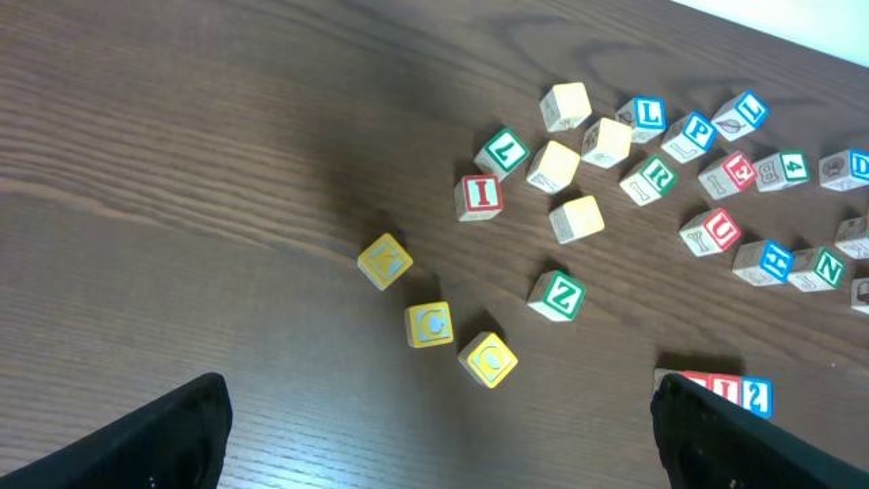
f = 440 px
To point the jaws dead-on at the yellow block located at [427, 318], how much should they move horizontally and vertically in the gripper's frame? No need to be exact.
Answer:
Move the gripper 1cm to the left and 12cm down.
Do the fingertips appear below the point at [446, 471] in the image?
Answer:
No.
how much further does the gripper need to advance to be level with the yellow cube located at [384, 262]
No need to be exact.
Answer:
I'd say 22cm.
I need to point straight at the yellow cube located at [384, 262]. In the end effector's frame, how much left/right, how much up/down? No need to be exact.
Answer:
The sideways and vertical offset from the gripper's axis to the yellow cube located at [384, 262] is 4cm to the left and 8cm down.
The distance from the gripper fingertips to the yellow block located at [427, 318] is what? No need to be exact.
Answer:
Something like 23cm.
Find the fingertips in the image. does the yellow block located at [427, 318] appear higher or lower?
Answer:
The yellow block located at [427, 318] is higher in the image.
